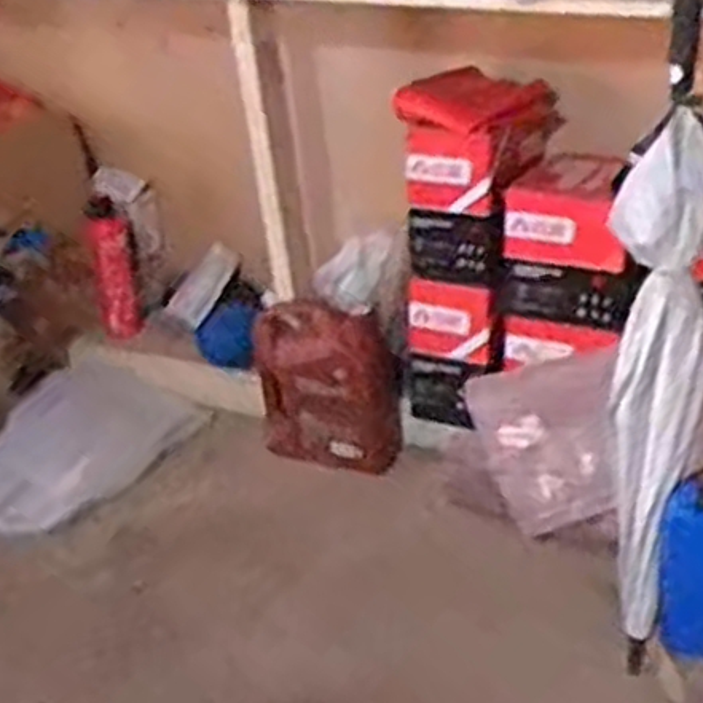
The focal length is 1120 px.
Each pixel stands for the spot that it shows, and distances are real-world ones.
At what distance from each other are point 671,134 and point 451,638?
33.83 inches

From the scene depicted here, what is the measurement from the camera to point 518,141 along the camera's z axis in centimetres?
176.0

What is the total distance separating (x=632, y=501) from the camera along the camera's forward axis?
1.49 meters

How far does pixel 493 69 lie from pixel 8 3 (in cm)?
92.8

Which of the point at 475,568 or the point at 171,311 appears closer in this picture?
the point at 475,568

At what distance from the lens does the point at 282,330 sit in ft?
6.97

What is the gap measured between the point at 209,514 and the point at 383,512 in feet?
1.10

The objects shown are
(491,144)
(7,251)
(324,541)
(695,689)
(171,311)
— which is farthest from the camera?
(171,311)

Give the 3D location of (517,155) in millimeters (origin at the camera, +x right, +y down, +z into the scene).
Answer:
(268, -316, 1774)

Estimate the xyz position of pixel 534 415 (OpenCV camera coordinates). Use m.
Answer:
(0.294, 0.102, 1.789)

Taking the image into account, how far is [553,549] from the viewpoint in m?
1.75

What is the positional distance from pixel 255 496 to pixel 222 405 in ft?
0.70

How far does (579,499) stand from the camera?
1726 millimetres

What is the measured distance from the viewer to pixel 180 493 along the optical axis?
2.11 meters

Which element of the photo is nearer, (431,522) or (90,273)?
(431,522)

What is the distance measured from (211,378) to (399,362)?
0.40 m

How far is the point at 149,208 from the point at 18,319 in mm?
467

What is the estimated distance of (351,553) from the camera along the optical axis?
1.89 m

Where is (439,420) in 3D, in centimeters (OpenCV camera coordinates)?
(15.3, 11.7, 194.8)

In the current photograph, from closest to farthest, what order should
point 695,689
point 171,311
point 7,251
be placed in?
point 695,689
point 7,251
point 171,311

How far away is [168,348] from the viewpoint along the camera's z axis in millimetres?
2412

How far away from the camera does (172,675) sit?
1.85 meters
